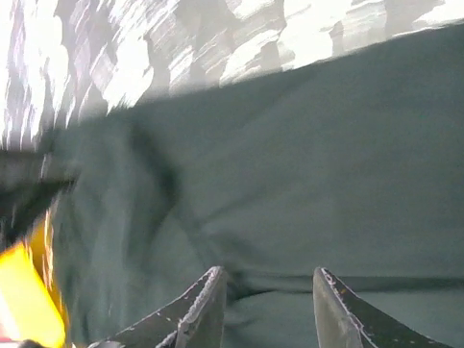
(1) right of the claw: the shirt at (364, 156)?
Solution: yes
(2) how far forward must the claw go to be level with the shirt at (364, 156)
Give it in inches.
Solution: roughly 5.0 inches
